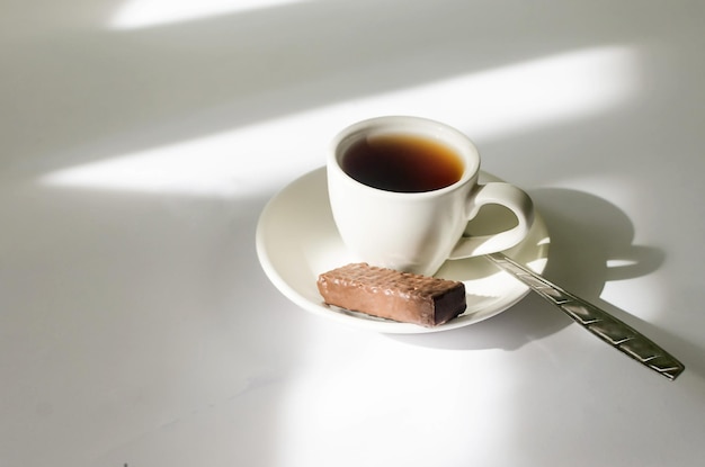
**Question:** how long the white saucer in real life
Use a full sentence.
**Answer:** The length of the white saucer is about 0.148 meters.

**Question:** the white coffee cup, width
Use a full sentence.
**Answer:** The width across the white coffee cup works out to 0.106 meters.

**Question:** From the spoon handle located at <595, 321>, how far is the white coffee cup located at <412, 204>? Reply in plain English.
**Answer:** Straight-line distance, the spoon handle located at <595, 321> to the white coffee cup located at <412, 204>: 0.103 meters.

